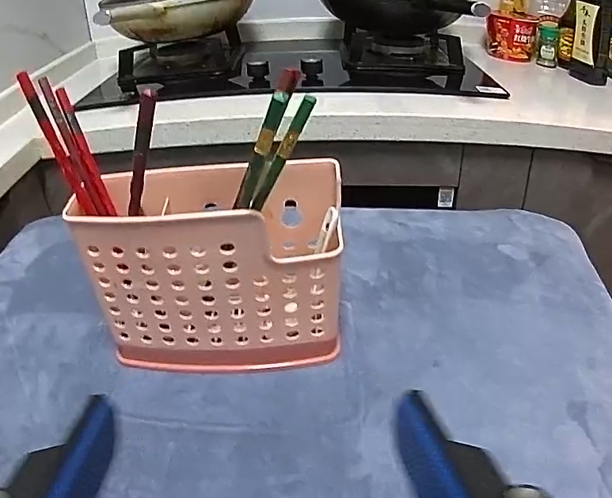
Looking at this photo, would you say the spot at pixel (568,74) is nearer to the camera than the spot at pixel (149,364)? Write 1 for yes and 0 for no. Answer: 0
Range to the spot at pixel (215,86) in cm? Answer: Roughly 81.2 cm.
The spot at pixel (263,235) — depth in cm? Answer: 30.7 cm from the camera.
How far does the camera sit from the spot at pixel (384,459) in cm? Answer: That's 31.0 cm.
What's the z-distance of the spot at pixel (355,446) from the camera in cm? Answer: It's about 32.0 cm away.
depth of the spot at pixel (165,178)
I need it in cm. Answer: Looks like 34.9 cm.
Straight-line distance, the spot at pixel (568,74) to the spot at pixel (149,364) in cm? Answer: approx 105.4 cm
